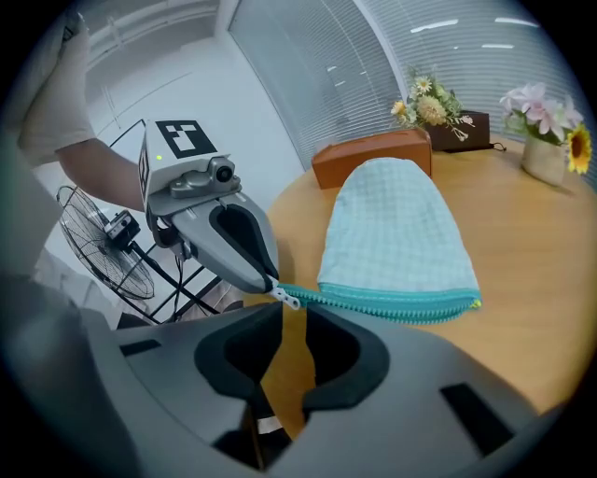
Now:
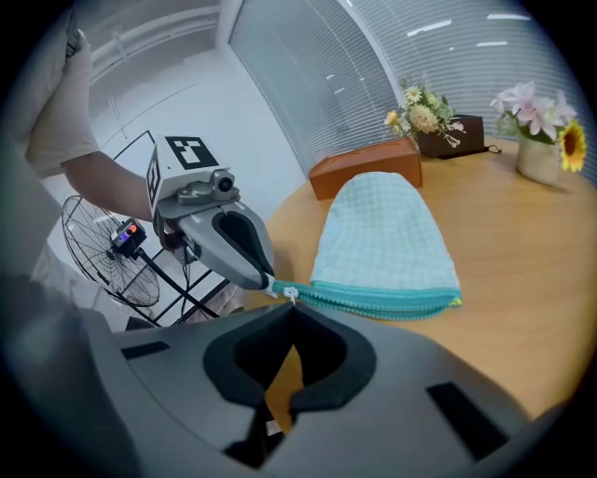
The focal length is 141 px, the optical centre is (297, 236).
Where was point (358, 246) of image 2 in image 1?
[370, 240]
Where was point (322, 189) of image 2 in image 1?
[326, 177]
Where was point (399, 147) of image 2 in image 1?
[407, 137]
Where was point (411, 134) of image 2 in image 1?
[419, 125]
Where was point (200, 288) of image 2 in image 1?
[195, 283]
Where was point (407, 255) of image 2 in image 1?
[425, 251]
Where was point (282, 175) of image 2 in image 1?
[280, 166]
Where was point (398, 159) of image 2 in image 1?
[409, 147]
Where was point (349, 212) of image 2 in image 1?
[358, 201]
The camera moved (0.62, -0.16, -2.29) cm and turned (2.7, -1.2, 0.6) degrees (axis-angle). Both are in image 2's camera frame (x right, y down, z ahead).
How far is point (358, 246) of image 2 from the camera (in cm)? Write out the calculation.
Match in image 1: (370, 240)
Lens distortion: small
With the camera's turn undone = (370, 240) rotated by (-2.7, 1.2, -0.6) degrees = (374, 246)
Shift in x = 374 - 358 = 16 px
Pixels from centre = 374 - 297 = 77 px
Depth = (focal length * move right - pixels from centre * move ahead) / shift = (141 * 0.62 - 77 * (-2.29)) / 16 = (87.42 - (-176.33)) / 16 = 263.75 / 16 = 16.5 cm
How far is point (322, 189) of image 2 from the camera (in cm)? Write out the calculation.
Match in image 1: (326, 177)
Lens distortion: small
With the camera's turn undone = (326, 177) rotated by (-2.7, 1.2, -0.6) degrees = (328, 184)
Shift in x = 328 - 322 = 6 px, too small to triangulate
Estimated depth: about 34.4 cm
